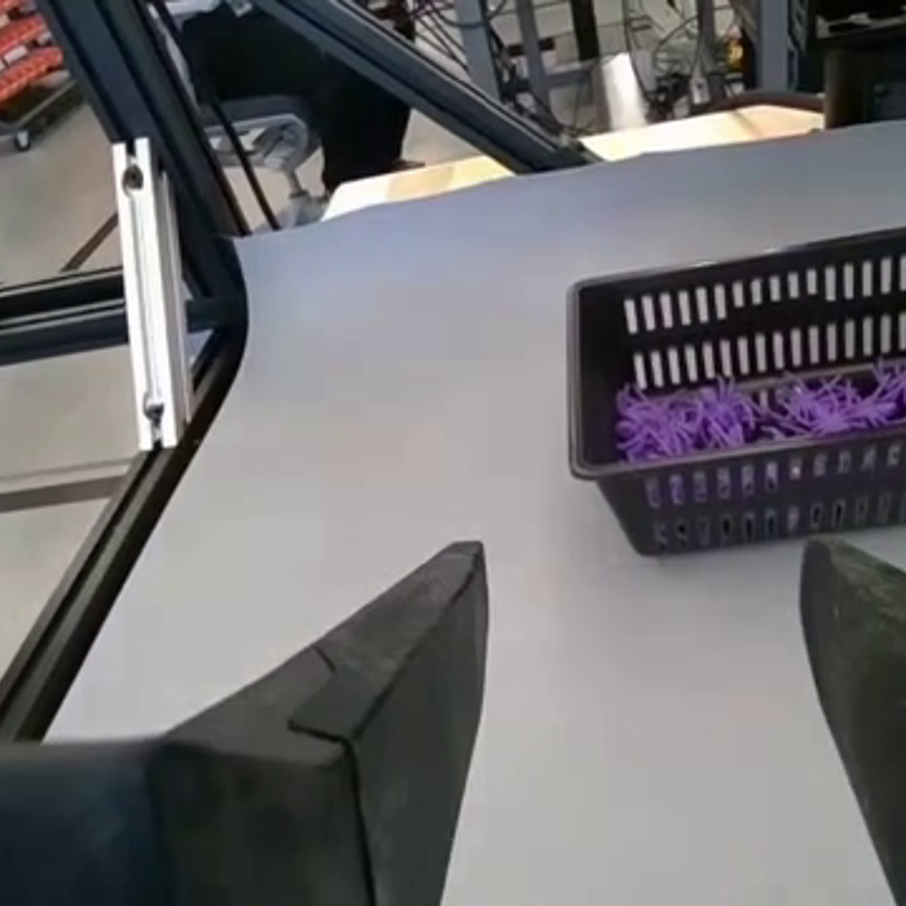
left or right of the jaws: the tray located at 771,401
Right.
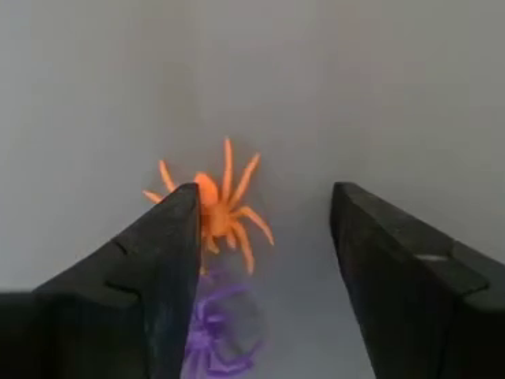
left or right of the jaws: the purple spider located at 222,324
Left.
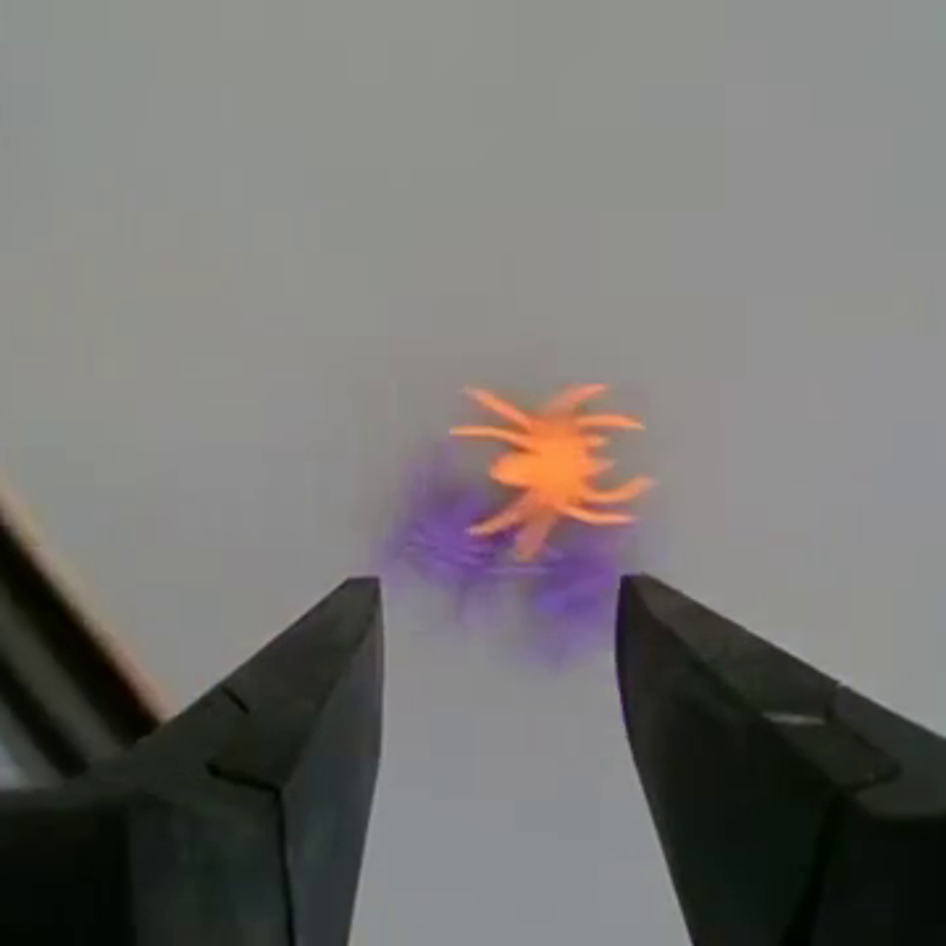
left or right of the jaws: the orange spider located at 550,474
Right.
